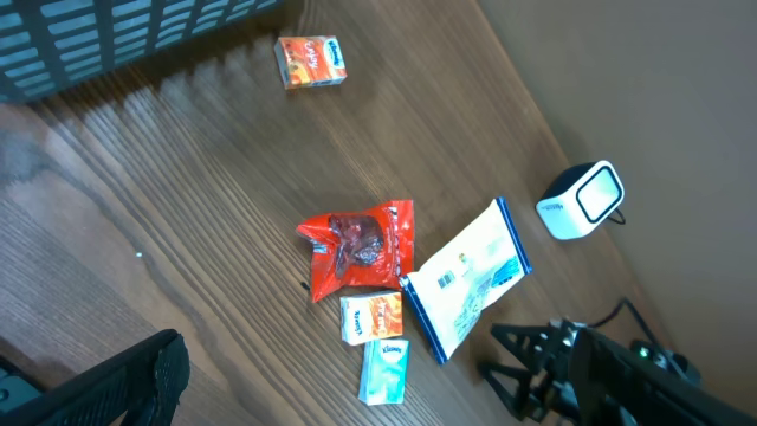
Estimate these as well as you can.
<question>Does a tool sliding straight from the barcode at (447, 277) to the orange tissue pack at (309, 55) move toward the image's right edge?</question>
<answer>no</answer>
<question>If objects are stored in an array ordered by image column, with index 0 at the left, which gets the last index: the orange tissue pack or the barcode?</question>
<answer>the barcode</answer>
<question>Treating the picture as a map oriented with south at the top, which is further south: the barcode or the orange tissue pack?</question>
<answer>the orange tissue pack</answer>
